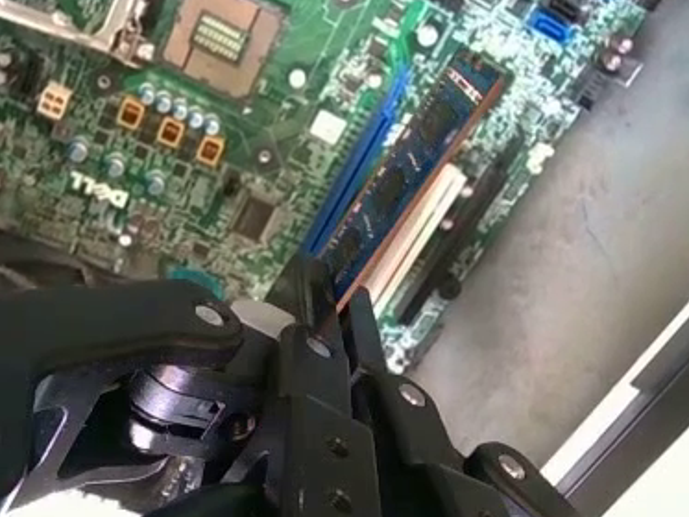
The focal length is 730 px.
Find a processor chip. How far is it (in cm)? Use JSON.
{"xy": [224, 34], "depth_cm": 29.9}
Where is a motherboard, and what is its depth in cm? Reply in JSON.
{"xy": [224, 76], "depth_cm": 30.7}
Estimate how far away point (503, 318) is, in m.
0.336
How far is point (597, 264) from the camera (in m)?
0.289
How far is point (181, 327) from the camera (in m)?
0.105
